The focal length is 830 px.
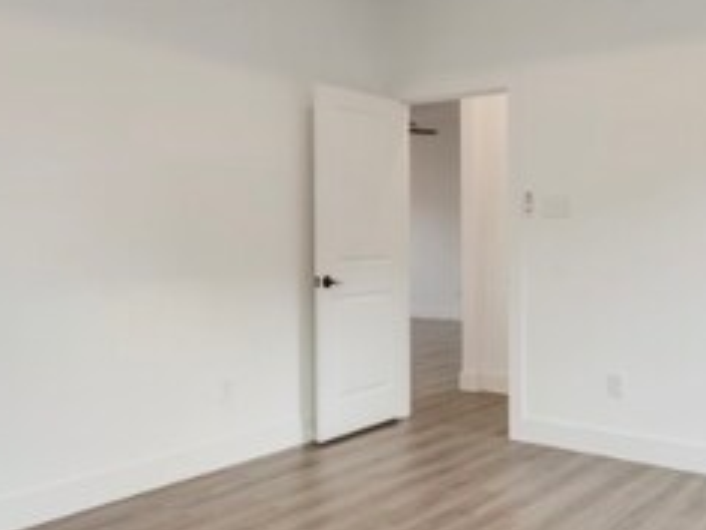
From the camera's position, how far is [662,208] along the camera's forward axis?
4.27m

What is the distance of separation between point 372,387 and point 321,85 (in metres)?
1.88

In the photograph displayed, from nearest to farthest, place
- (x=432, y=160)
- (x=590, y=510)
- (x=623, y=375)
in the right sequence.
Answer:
(x=590, y=510), (x=623, y=375), (x=432, y=160)

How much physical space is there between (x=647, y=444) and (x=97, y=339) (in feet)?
9.31

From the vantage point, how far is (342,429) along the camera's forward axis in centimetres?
504

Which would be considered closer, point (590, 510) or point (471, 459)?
point (590, 510)

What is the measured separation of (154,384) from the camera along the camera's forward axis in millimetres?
4244

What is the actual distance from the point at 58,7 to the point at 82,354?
5.10 ft

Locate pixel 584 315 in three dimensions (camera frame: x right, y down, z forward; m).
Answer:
(1.33, 0.29, 4.61)

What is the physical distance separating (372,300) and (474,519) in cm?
190

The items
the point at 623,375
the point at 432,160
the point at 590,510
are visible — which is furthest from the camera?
the point at 432,160

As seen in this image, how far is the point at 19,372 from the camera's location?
12.3ft

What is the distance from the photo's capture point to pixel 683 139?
4.18 metres

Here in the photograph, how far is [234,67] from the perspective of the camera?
15.0 feet

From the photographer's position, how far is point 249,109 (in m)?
4.66

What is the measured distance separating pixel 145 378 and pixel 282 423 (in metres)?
0.98

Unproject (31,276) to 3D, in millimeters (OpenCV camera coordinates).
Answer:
(-1362, 46, 3772)

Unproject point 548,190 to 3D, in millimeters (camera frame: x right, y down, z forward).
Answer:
(1151, -435, 4725)

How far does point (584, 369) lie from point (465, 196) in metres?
2.73

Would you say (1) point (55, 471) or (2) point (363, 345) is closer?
(1) point (55, 471)

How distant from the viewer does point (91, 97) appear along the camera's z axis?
3.95 meters

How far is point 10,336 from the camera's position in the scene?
146 inches
